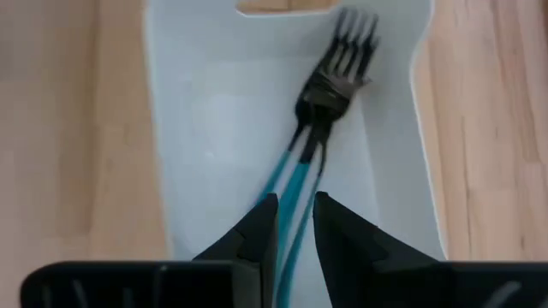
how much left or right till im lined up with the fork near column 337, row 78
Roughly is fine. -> Right: 3 centimeters.
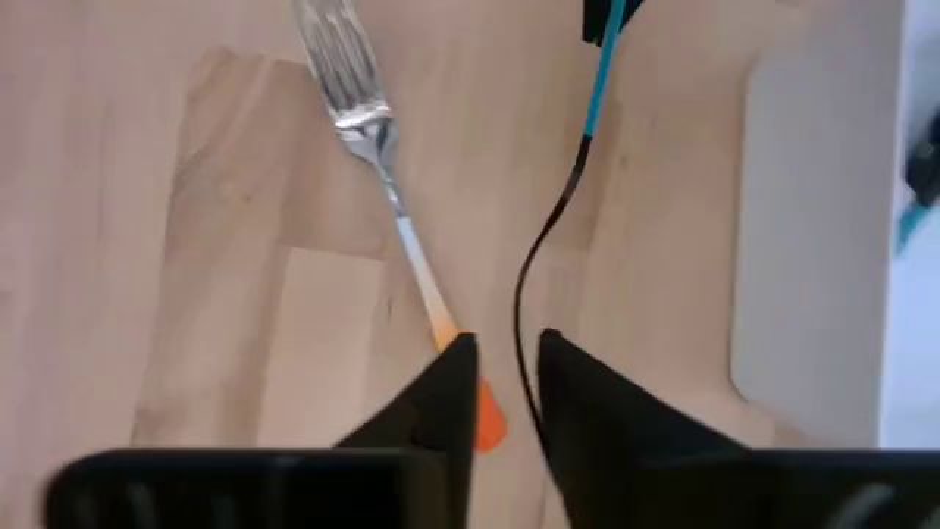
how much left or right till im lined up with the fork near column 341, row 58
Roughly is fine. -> Left: 7 centimeters.
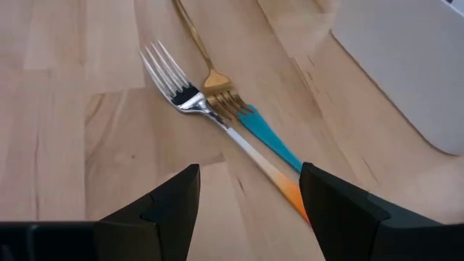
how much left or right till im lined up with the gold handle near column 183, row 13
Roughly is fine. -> Left: 6 centimeters.
